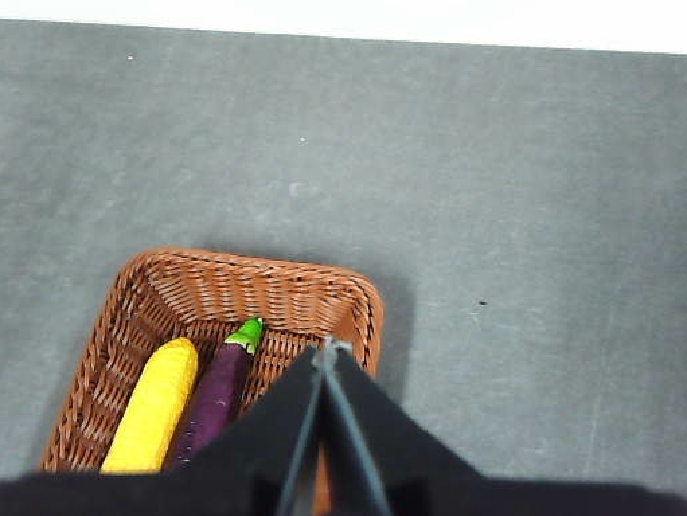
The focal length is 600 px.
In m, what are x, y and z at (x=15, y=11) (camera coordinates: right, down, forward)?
(-0.361, -0.272, 0.655)

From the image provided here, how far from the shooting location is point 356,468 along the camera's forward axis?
0.089 m

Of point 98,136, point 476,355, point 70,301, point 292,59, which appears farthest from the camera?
point 292,59

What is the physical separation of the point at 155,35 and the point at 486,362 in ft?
1.536

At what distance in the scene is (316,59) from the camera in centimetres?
60.1

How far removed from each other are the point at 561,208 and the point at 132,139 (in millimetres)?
389

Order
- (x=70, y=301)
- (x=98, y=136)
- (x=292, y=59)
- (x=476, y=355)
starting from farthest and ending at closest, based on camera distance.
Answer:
(x=292, y=59)
(x=98, y=136)
(x=70, y=301)
(x=476, y=355)

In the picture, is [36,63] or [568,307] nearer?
[568,307]

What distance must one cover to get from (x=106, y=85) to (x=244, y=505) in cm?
61.9

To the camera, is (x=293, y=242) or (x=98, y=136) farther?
(x=98, y=136)

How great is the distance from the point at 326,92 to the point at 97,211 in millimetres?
238

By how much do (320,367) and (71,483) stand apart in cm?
6.2

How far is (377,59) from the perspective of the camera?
1.962 ft

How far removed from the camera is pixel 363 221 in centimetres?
51.0

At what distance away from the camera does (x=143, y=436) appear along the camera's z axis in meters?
0.381

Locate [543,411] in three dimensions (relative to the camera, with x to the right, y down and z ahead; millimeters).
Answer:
(139, 107, 429)

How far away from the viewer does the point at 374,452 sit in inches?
3.36

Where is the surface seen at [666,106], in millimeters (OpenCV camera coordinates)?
(291, -137, 553)

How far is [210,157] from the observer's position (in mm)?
548

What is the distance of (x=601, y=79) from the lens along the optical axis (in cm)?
57.2

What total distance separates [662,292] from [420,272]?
0.595 feet

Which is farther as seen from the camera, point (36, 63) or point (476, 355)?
point (36, 63)

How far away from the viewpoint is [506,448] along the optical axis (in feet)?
1.375
